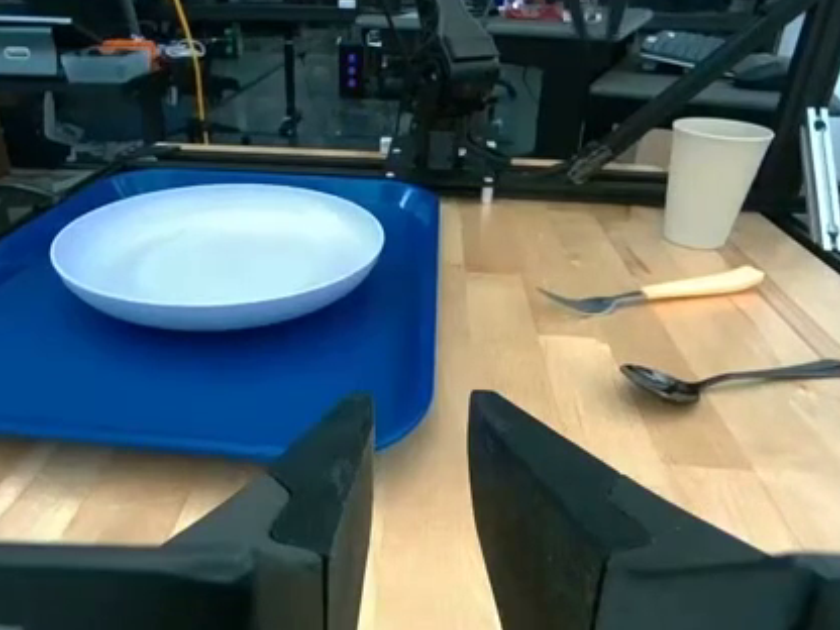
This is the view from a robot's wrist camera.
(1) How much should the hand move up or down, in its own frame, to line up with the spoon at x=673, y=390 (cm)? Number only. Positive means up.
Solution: -12.1
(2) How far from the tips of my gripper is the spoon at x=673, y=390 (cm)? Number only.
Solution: 32.6
